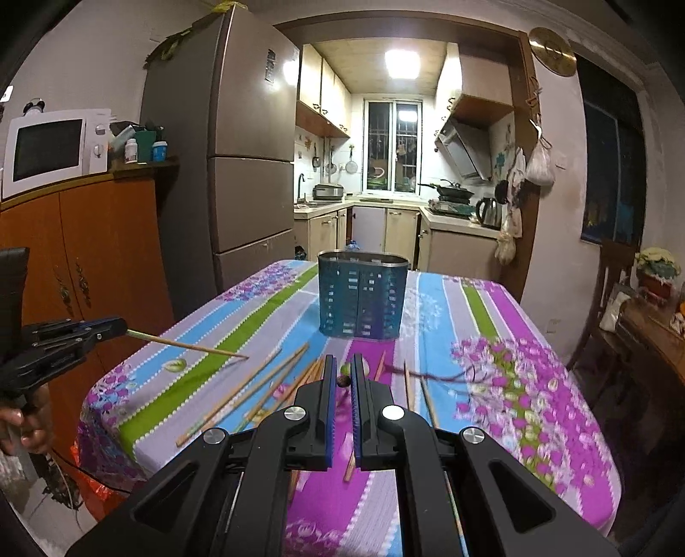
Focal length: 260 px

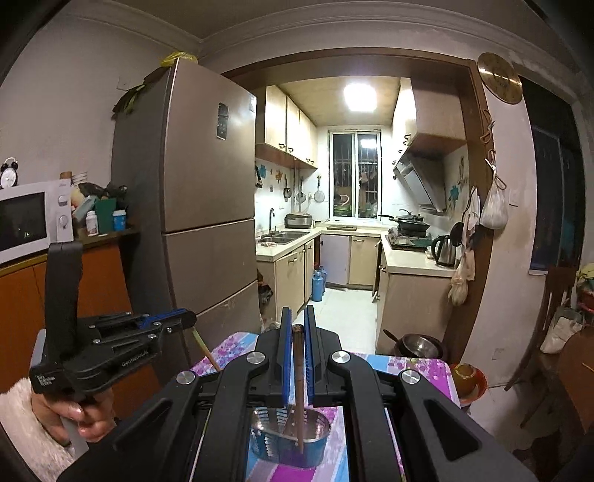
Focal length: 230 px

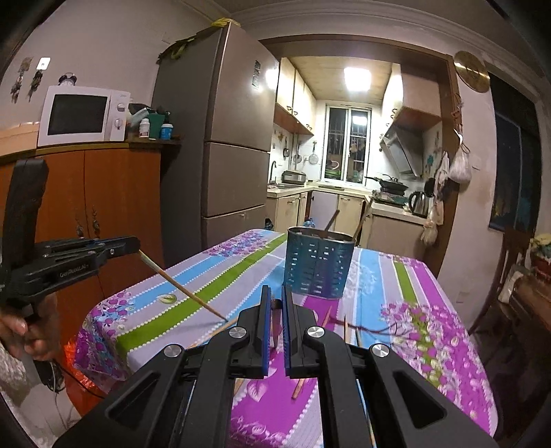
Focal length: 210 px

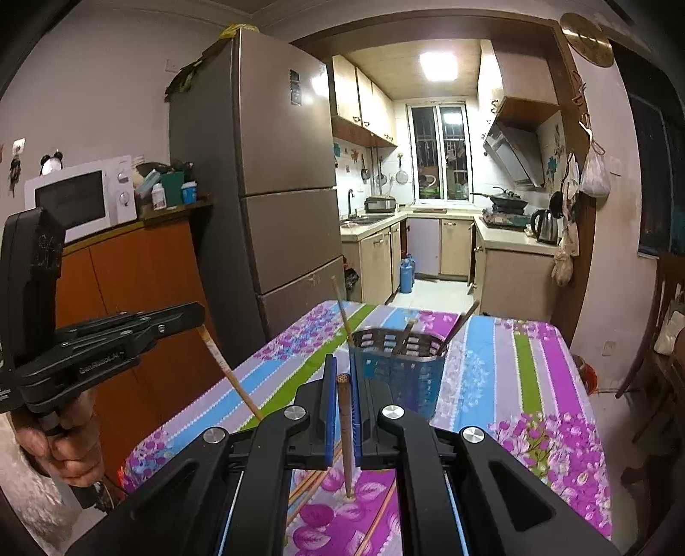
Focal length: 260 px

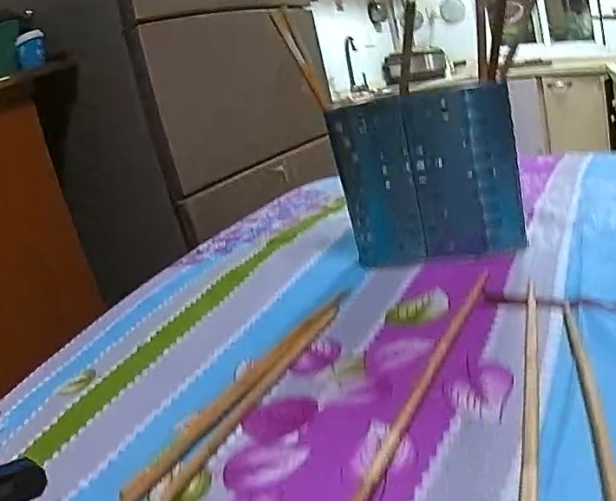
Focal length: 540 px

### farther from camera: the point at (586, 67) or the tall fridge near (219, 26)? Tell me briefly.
It's the point at (586, 67).

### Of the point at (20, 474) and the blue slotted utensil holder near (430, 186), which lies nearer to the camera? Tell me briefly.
The point at (20, 474) is nearer.

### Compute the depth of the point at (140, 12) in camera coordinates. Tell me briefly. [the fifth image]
0.89 metres or so.

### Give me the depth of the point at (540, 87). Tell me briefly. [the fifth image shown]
Around 2.75 metres.

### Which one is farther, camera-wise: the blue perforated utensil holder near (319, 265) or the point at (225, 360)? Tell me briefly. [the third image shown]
the blue perforated utensil holder near (319, 265)

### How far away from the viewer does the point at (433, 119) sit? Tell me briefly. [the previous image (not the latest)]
The camera is 2.76 metres from the point at (433, 119).

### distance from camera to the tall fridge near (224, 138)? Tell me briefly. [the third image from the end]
Around 0.92 metres.

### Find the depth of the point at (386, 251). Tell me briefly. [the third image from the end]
Maybe 1.58 metres.

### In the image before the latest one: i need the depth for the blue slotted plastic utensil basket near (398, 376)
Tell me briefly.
It's about 0.37 metres away.

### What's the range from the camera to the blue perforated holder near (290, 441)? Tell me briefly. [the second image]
About 0.28 metres from the camera.

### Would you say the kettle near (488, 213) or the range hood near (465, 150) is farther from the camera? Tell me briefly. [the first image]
It's the range hood.

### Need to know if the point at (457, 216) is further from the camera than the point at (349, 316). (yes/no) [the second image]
No

